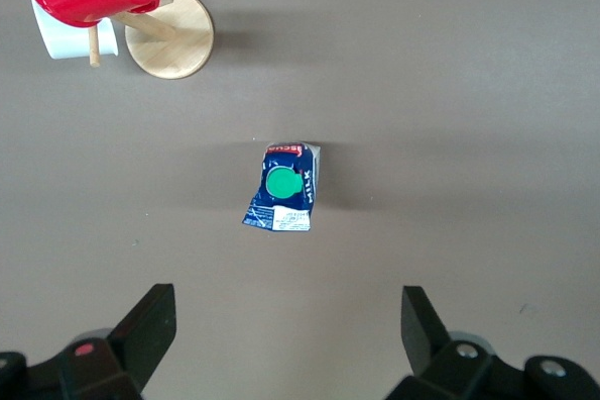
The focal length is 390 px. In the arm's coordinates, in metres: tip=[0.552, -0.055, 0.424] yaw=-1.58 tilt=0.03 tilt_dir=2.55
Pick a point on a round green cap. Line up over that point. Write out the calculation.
Round green cap: pixel (283, 182)
Going straight down, the gripper lands at: (307, 193)
Error right in the image ≈ -0.023 m
Error up in the image ≈ 0.016 m
Image right, in the arm's axes = (cos(yaw), sin(yaw)) = (cos(-1.58), sin(-1.58)) = (-0.009, -1.000)
Image up, in the arm's axes = (-sin(yaw), cos(yaw)) = (1.000, -0.009)
Move = error right × image right + error up × image up = -0.023 × (-0.009, -1.000) + 0.016 × (1.000, -0.009) = (0.016, 0.023) m
Target = tip + move = (0.552, -0.055) + (0.016, 0.023) = (0.568, -0.032) m
Length of the move = √(0.016² + 0.023²) = 0.028 m
Lined up before moving (within 0.02 m)? 0.028 ≥ 0.02, so no
